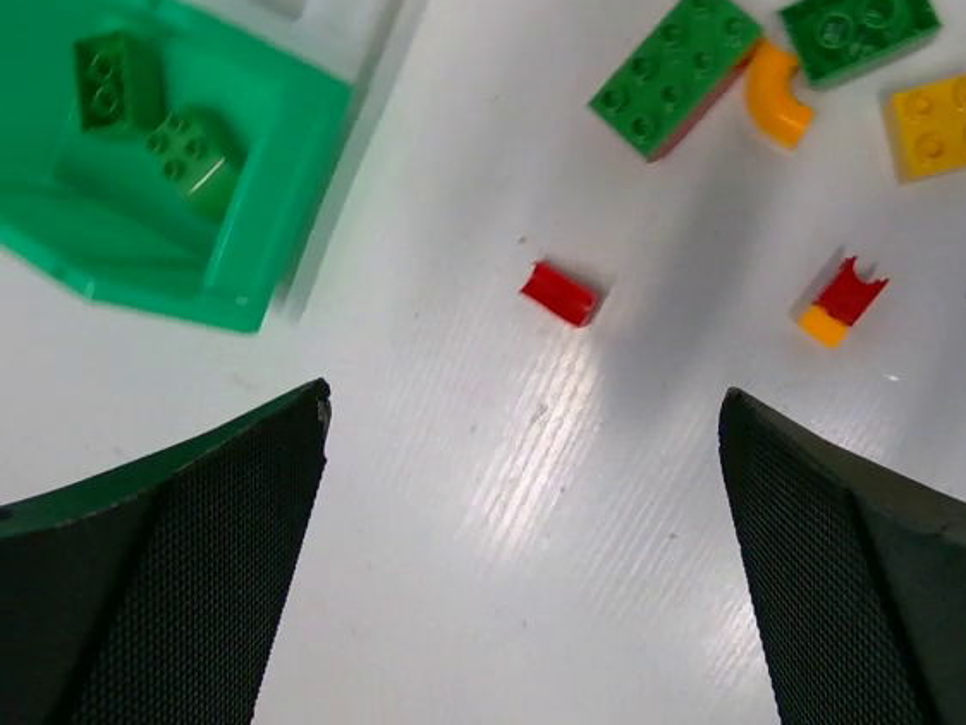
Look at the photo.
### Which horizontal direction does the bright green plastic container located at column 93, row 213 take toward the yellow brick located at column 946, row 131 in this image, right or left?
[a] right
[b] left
[a]

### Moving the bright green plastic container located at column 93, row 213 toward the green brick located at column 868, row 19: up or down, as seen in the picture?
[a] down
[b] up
[b]

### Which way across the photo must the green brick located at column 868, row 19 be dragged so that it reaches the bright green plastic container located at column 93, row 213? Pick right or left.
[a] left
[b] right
[a]

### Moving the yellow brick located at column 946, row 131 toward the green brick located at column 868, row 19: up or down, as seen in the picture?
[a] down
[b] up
[b]

